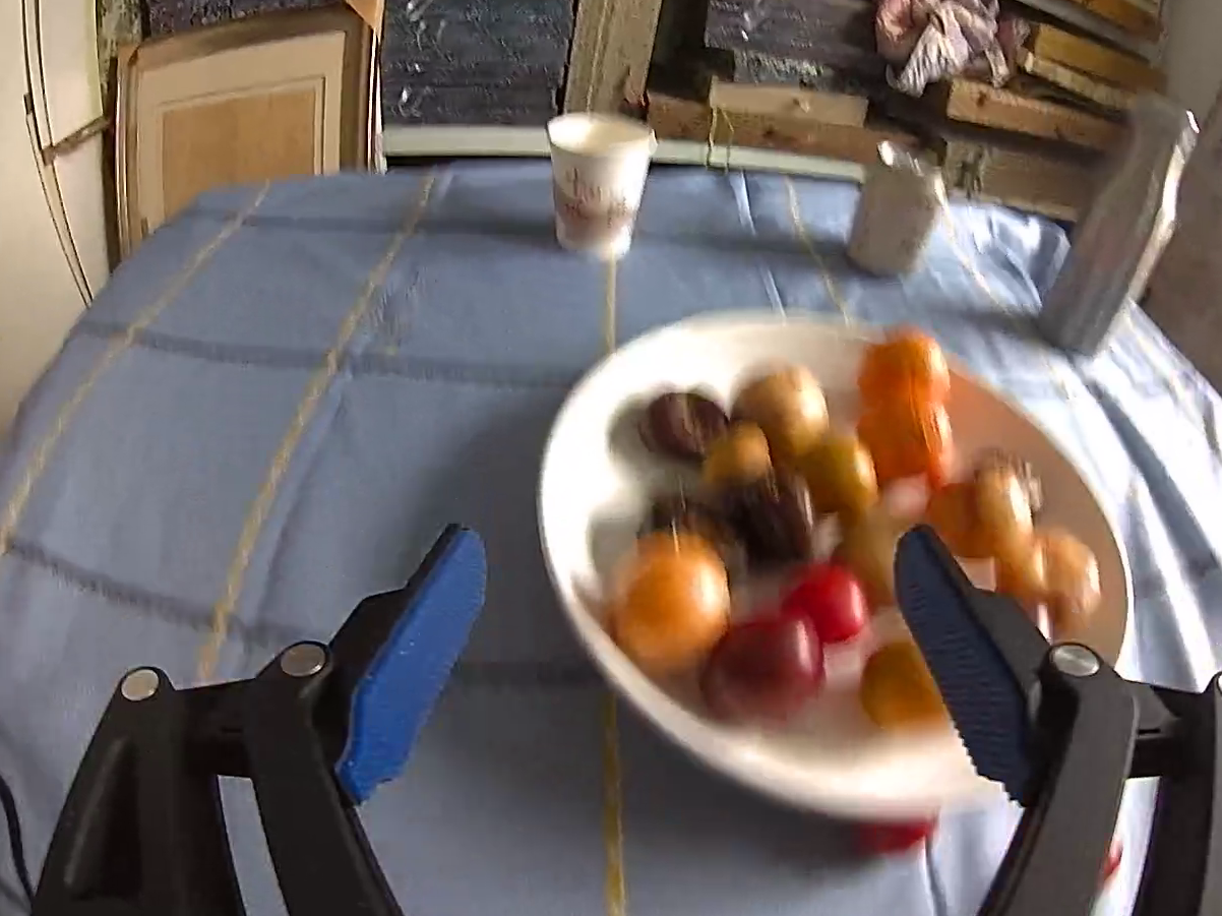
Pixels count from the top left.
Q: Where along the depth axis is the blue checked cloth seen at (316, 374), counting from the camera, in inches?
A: 11.7 in
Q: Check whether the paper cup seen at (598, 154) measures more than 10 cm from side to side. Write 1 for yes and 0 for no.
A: 0
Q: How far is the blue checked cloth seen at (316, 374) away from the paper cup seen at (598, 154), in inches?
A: 8.5 in
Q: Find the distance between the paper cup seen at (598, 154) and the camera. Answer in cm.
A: 37.8 cm
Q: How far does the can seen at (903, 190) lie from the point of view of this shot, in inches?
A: 16.8 in
